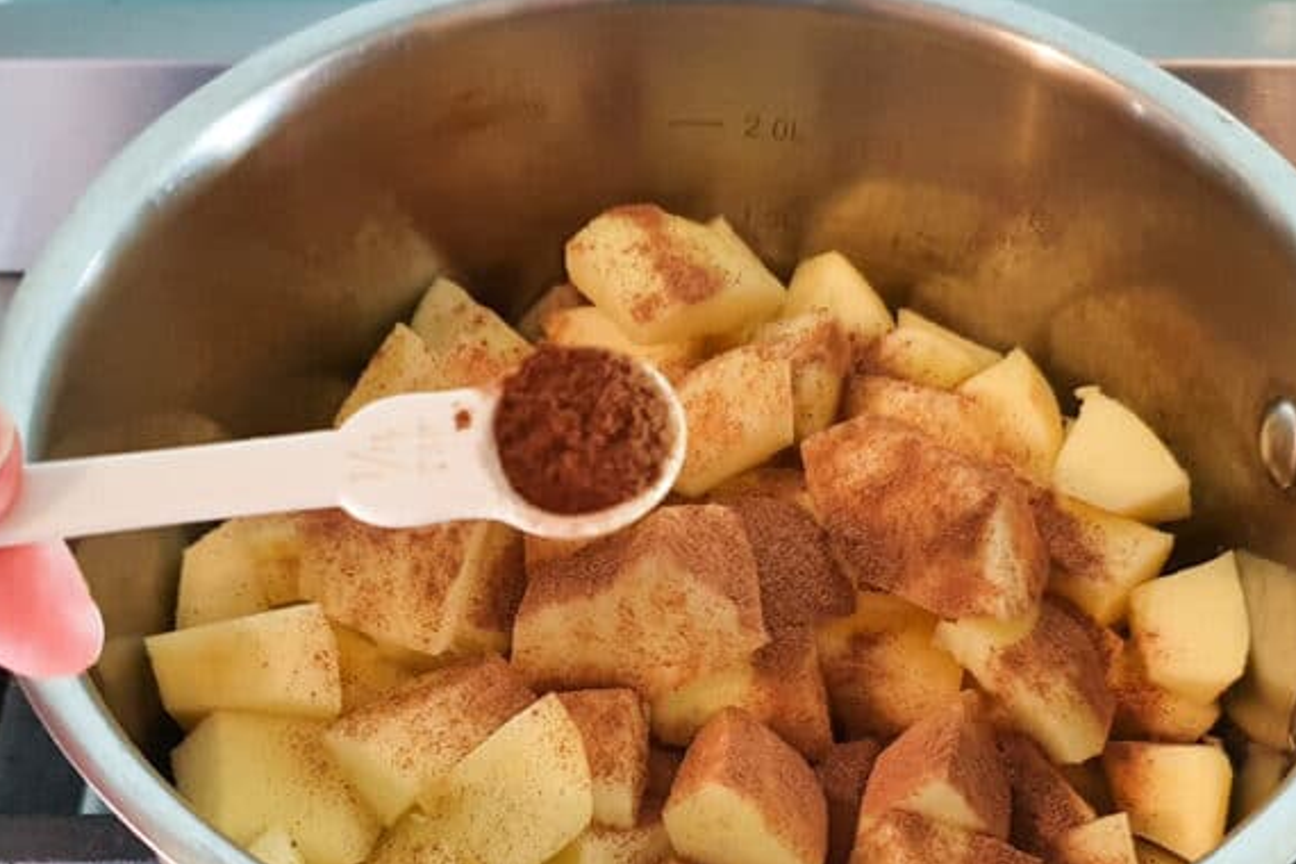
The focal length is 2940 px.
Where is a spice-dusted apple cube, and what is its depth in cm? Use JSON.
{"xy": [644, 605], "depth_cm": 36.5}
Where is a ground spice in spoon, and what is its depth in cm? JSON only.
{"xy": [580, 428], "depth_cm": 31.5}
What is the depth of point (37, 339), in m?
0.34
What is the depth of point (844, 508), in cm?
38.2
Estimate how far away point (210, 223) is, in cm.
37.2
